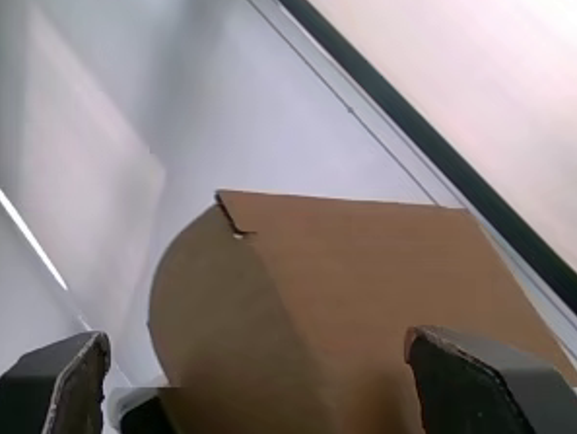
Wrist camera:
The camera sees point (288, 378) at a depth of 10.4 centimetres.
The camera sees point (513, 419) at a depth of 7.2 centimetres.
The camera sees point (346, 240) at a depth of 11.6 centimetres.
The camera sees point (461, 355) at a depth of 8.5 centimetres.
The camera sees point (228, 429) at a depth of 11.3 centimetres.
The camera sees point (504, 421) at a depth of 7.4 centimetres.
